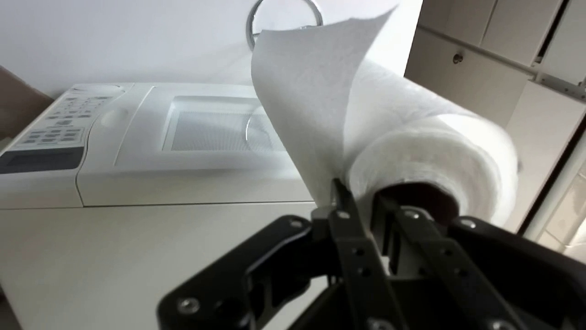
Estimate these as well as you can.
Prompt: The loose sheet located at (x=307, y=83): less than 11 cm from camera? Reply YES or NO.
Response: NO.

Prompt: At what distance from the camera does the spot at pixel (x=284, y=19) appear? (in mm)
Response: About 574 mm.

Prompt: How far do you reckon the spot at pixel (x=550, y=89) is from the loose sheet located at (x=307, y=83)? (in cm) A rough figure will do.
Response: About 78 cm.

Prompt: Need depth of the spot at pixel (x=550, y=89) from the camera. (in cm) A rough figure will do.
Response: About 74 cm.

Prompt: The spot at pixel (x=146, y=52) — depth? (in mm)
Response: About 559 mm.

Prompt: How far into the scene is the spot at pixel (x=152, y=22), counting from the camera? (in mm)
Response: About 538 mm.

